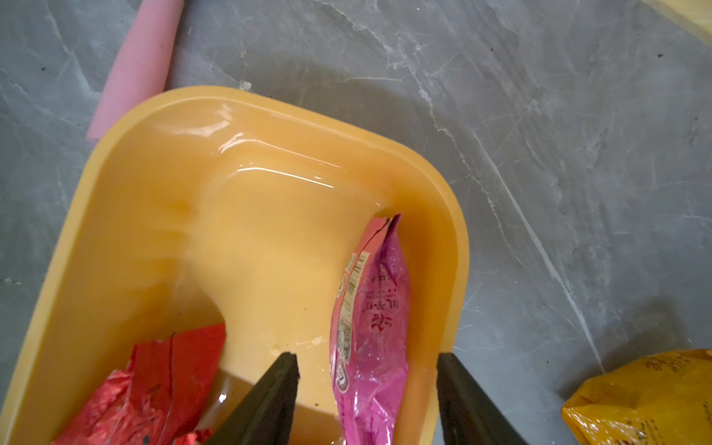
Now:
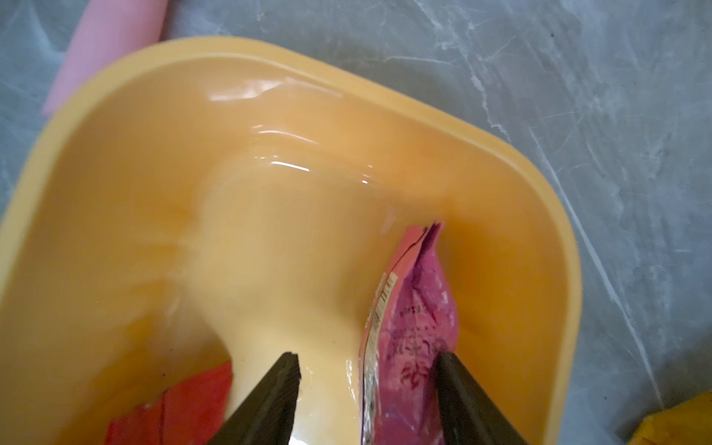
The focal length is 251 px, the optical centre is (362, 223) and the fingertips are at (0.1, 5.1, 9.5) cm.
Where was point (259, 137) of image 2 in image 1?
[241, 146]
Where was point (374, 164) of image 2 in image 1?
[336, 165]
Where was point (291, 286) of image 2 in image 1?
[273, 263]
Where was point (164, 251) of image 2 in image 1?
[172, 237]
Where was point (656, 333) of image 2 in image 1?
[597, 306]
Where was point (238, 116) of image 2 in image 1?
[222, 136]
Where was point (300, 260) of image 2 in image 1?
[280, 242]
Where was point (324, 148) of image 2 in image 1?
[293, 154]
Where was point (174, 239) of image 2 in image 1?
[179, 228]
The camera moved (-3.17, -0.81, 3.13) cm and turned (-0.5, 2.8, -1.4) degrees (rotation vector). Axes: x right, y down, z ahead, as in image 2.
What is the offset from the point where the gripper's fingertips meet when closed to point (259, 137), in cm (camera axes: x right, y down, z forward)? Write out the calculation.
Match in image 1: (241, 146)
Lens distortion: small
Corrected for the turn = (241, 146) rotated by (0.5, -2.8, 1.4) degrees = (227, 138)
Shift in x = 227 − 259 = -32 px
Pixels from centre = 227 − 362 = -135 px
Depth = (focal length × move right − pixels from centre × move ahead) / shift = (251 × (-3.17) − (-135) × 3.13) / (-32) = (-795.67 − (-422.55)) / (-32) = -373.12 / (-32) = 11.7 cm
Right of the camera ≈ -4.8 cm
Down from the camera ≈ -3.8 cm
Offset = (right, down, depth) − fingertips = (-4.8, -3.8, 11.7) − (0.1, 5.1, 9.5) = (-4.9, -8.9, 2.2) cm
Between the fingers? no
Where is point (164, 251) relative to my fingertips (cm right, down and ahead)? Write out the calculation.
Match in image 1: (172, 237)
Lens distortion: small
Corrected for the turn = (172, 237) rotated by (0.5, -2.8, 1.4) degrees = (152, 230)
Shift in y = 230 − 251 = -21 px
Pixels from centre = 230 − 223 = 7 px
Depth = (focal length × move down − pixels from centre × move ahead) / shift = (251 × (-0.81) − 7 × 3.13) / (-21) = (-203.31 − 21.91) / (-21) = -225.22 / (-21) = 10.7 cm
Right of the camera = (x − centre x) × depth / focal length = (164 − 362) × 10.7 / 251 = -8.4 cm
Down from the camera = (y − centre y) × depth / focal length = (251 − 223) × 10.7 / 251 = 1.2 cm
Offset = (right, down, depth) − fingertips = (-8.4, 1.2, 10.7) − (0.1, 5.1, 9.5) = (-8.5, -3.9, 1.2) cm
Between the fingers? no
